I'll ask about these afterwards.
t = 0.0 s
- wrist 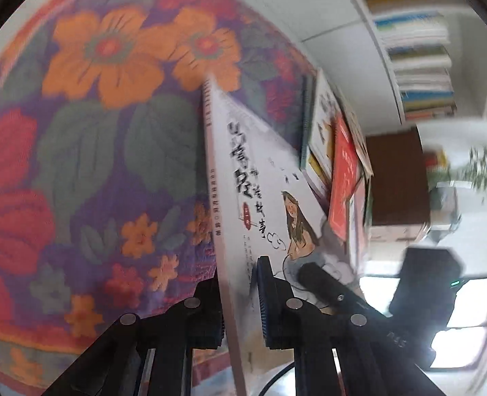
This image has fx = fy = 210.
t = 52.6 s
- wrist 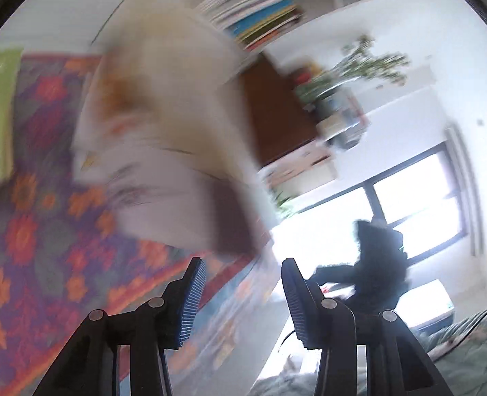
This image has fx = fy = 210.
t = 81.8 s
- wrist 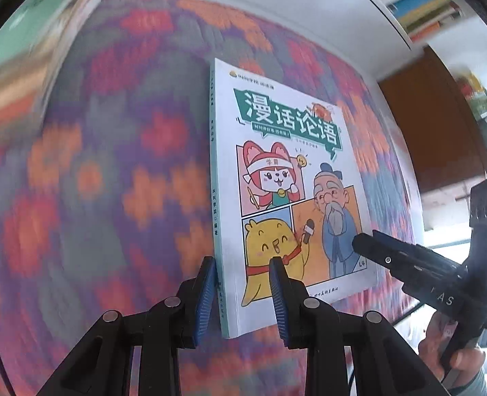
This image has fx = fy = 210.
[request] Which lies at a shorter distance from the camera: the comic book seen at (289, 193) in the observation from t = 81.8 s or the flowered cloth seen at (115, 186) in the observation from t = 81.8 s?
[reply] The flowered cloth is nearer the lens.
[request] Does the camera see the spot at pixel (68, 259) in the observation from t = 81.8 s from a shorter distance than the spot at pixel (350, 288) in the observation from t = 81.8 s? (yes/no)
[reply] Yes.
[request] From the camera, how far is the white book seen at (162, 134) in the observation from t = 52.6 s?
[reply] I'd estimate 14.3 inches.
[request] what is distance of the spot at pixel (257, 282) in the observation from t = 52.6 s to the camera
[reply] 16.5 inches or so.
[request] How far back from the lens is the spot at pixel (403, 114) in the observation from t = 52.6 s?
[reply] I'd estimate 52.5 inches.
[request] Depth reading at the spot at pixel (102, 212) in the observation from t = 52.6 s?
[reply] Looks like 8.4 inches.
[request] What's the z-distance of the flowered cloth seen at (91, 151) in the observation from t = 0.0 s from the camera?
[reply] 4.0 inches or so.
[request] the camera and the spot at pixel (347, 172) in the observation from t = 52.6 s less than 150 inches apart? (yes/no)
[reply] Yes.
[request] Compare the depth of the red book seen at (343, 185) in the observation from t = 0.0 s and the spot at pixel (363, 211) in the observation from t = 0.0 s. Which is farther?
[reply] The spot at pixel (363, 211) in the observation from t = 0.0 s is further away.
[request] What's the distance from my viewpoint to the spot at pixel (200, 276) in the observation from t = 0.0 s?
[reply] Estimated at 6.0 inches.
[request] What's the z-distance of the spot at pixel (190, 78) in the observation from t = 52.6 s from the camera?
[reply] I'd say 22.6 inches.
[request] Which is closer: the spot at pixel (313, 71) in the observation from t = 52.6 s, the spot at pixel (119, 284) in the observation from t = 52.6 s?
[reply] The spot at pixel (119, 284) in the observation from t = 52.6 s is nearer.
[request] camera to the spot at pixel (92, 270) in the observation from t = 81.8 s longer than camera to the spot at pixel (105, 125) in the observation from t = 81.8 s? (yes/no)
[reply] No.
